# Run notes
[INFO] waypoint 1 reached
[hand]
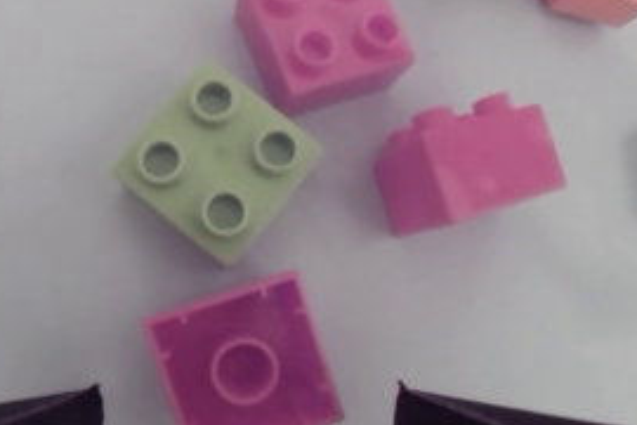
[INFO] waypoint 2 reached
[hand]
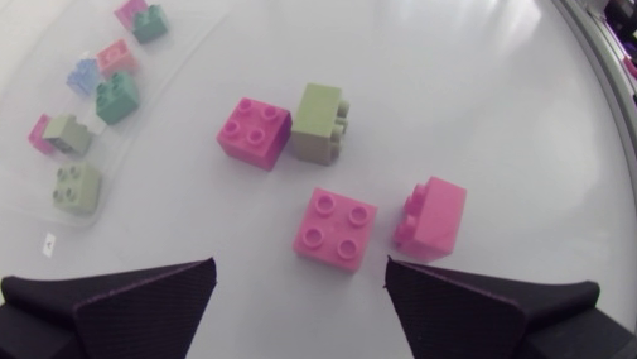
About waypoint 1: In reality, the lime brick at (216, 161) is 1.2 inches wide.
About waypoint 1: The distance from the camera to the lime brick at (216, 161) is 4.1 inches.
